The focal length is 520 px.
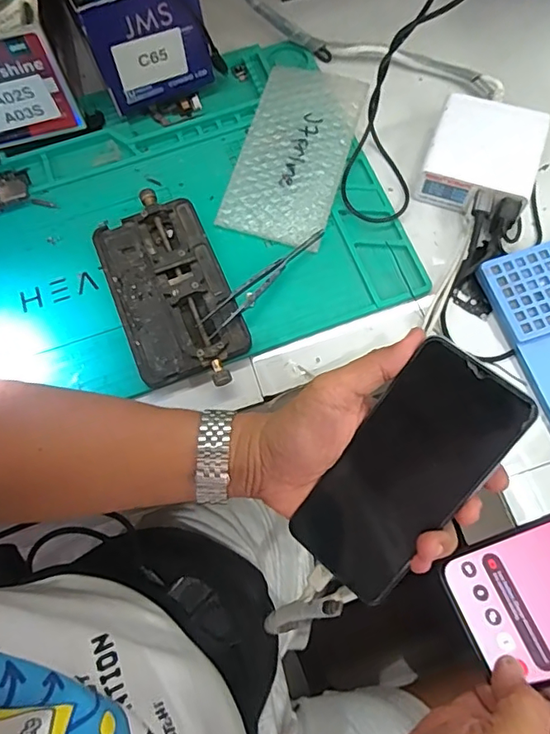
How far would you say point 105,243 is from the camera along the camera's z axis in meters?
0.427

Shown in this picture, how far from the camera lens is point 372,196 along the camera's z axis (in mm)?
443

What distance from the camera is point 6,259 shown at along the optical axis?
0.438m

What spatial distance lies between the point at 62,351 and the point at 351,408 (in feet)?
0.788

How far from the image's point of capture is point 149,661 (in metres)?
0.351

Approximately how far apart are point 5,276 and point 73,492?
8.12 inches

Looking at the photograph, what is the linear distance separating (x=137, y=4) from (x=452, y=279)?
32.1 centimetres

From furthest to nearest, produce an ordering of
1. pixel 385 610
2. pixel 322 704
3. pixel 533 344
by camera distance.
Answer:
pixel 385 610, pixel 322 704, pixel 533 344

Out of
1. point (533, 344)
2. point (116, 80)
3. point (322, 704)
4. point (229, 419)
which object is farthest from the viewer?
point (322, 704)

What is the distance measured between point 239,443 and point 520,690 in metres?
0.198

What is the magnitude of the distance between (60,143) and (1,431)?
0.283 metres

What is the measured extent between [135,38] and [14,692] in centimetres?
44.8

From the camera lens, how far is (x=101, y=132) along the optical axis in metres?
0.468

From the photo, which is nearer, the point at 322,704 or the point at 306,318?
the point at 306,318

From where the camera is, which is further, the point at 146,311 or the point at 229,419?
the point at 146,311

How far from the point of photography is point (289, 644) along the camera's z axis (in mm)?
583

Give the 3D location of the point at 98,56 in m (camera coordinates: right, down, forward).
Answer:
(-0.143, -0.252, 0.418)

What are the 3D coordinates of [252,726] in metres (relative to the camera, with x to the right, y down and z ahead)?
(-0.019, 0.296, 0.427)

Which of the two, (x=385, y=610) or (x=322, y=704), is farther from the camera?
(x=385, y=610)

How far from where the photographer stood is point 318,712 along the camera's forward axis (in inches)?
19.99

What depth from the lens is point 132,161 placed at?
1.529 ft

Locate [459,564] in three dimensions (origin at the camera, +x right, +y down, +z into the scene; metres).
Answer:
(0.111, 0.119, 0.311)

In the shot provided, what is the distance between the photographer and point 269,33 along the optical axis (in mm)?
547
